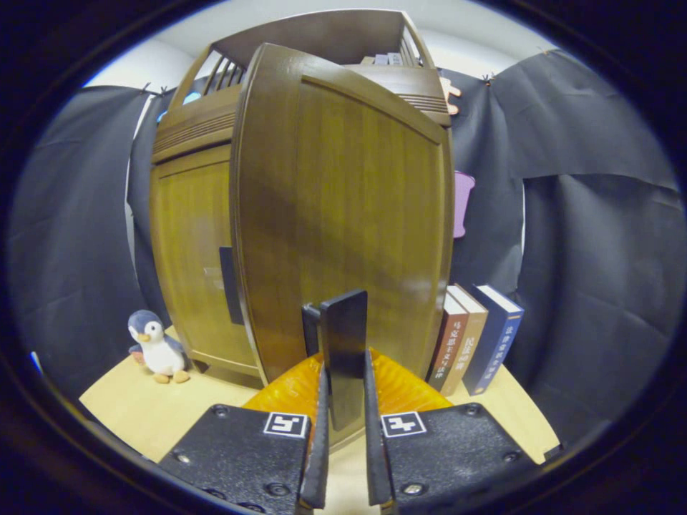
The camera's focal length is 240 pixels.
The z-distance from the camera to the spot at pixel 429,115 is 25.1 cm.
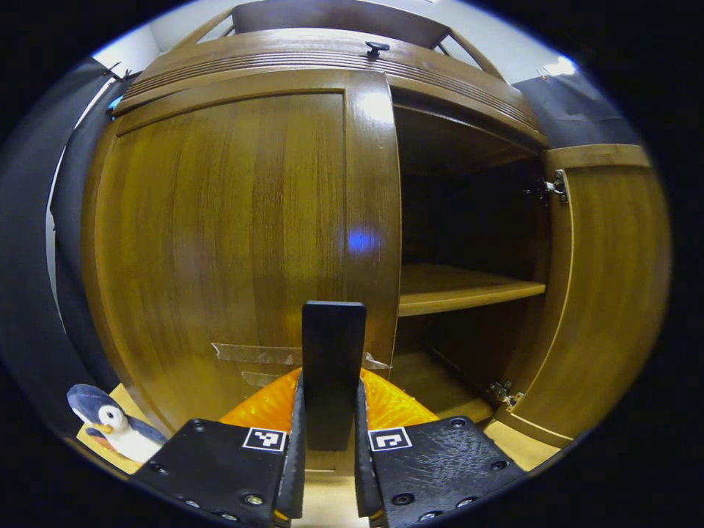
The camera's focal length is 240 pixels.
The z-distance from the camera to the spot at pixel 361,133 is 14.2 cm.
